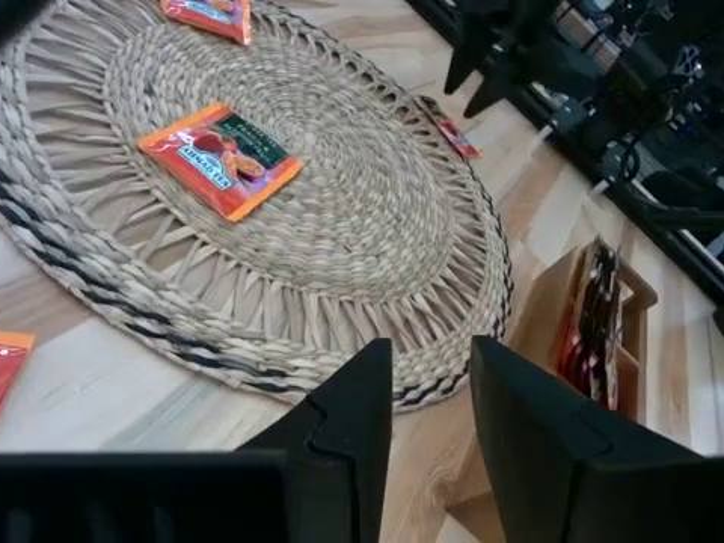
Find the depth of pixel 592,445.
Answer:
Approx. 5.9 centimetres
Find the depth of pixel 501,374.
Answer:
Approx. 8.3 centimetres
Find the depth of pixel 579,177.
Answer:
Approx. 65.2 centimetres
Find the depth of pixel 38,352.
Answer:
Approx. 18.0 centimetres
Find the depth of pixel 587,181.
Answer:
Approx. 65.5 centimetres
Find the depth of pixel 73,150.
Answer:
Approx. 23.7 centimetres
